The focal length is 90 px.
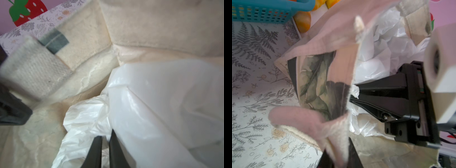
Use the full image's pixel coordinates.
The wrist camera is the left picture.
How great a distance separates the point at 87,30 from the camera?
6.7 centimetres

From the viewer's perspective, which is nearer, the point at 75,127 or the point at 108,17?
the point at 108,17

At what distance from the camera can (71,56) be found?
72mm

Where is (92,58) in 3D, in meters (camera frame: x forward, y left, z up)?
(0.080, 0.017, 0.020)

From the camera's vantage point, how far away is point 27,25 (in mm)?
384

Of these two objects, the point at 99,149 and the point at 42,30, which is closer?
the point at 99,149

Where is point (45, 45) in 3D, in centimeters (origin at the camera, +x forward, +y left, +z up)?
(6.4, 4.9, 2.6)

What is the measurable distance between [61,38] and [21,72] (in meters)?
0.04

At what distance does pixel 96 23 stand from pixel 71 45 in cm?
2.4

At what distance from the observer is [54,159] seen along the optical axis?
0.329 ft

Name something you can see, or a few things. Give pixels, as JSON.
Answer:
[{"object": "white plastic film", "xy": [88, 116]}]

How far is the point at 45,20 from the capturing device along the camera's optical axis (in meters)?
0.39

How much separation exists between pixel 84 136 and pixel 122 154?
0.159 feet

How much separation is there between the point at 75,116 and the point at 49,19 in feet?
1.59

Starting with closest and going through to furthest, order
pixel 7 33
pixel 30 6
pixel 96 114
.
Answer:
pixel 96 114, pixel 7 33, pixel 30 6

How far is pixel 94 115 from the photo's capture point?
102 millimetres

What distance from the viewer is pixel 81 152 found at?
0.305 feet

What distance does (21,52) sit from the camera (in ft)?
0.20
